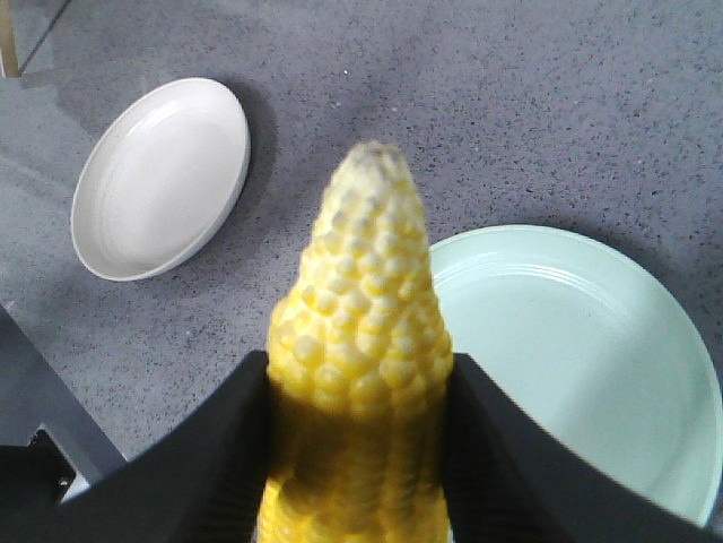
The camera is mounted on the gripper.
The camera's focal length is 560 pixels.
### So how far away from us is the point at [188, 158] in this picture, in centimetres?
Estimated at 51.6 cm.

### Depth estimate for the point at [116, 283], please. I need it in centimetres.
I'd estimate 50.6 cm.

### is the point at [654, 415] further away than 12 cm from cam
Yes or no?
Yes.

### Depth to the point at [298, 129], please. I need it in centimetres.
The camera is 47.4 cm from the point at [298, 129].

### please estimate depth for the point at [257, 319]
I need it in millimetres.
Roughly 420 mm from the viewpoint.

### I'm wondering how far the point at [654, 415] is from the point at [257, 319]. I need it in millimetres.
Looks like 266 mm.

